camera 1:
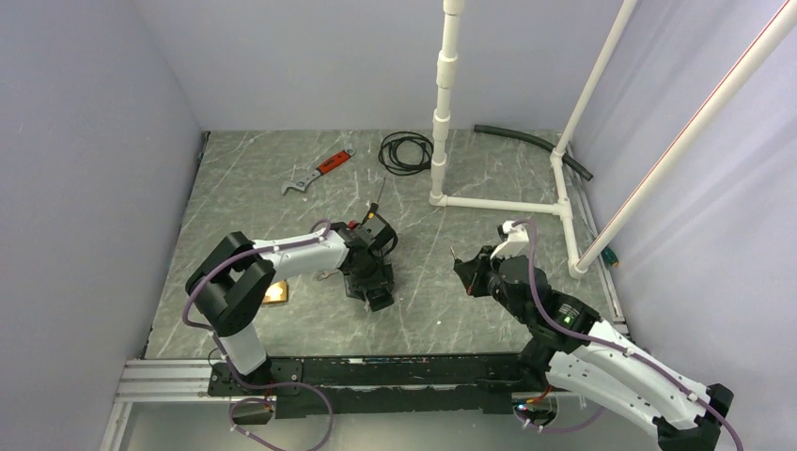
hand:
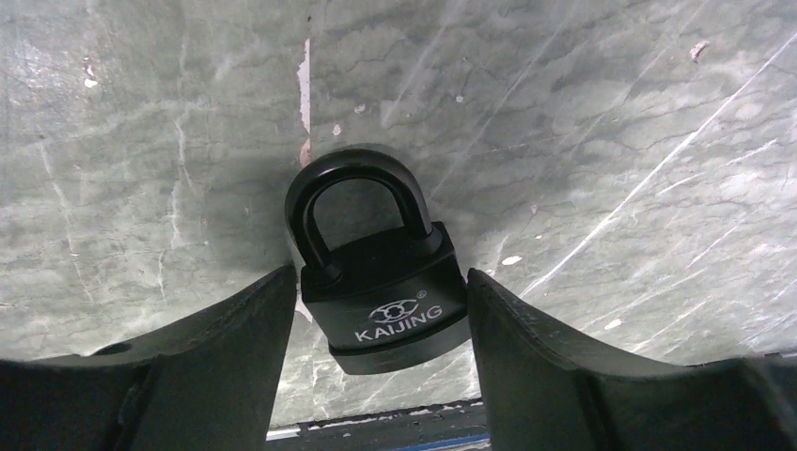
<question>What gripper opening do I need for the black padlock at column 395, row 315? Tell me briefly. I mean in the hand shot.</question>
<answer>About 5.1 centimeters.</answer>
